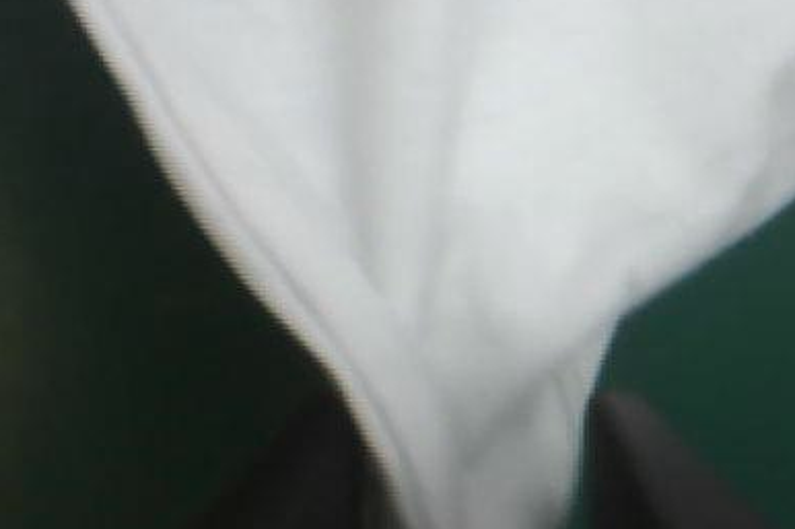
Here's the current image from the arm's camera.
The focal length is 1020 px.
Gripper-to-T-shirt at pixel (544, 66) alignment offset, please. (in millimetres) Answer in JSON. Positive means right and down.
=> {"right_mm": 11, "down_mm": -31}
